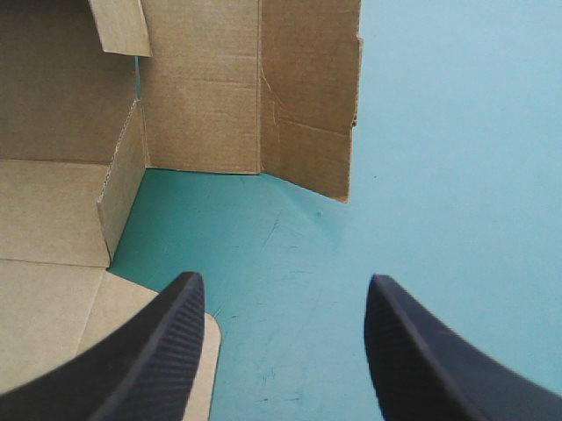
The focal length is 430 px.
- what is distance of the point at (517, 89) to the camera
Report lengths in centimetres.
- 43.7 centimetres
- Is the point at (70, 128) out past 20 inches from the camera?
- No
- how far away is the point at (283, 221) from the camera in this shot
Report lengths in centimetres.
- 35.6 centimetres
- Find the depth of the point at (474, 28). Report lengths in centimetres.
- 49.7 centimetres
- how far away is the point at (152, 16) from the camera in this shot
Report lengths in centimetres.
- 31.7 centimetres
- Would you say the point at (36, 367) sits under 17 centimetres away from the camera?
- No
